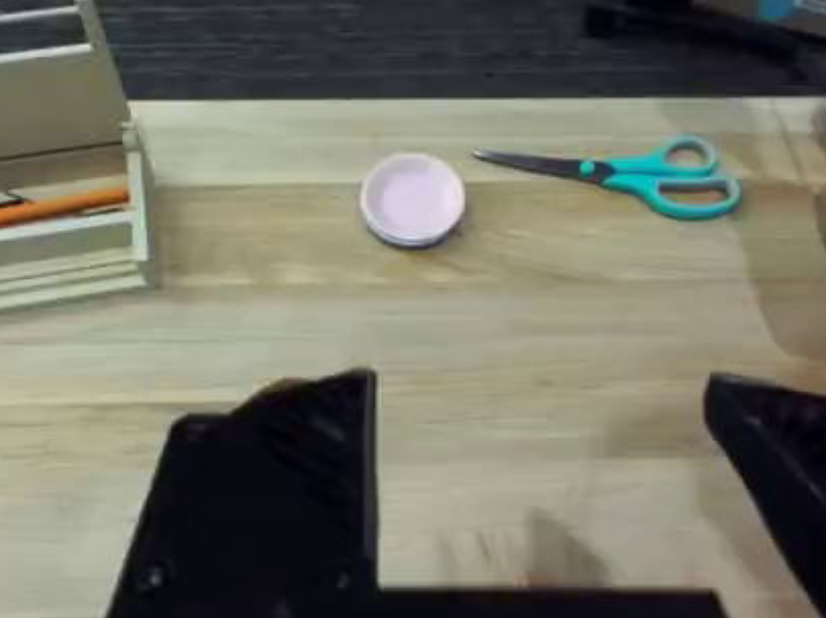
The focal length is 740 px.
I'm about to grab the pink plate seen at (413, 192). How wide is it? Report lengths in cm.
8.0
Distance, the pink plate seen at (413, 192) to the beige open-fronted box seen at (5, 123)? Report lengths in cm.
30.2
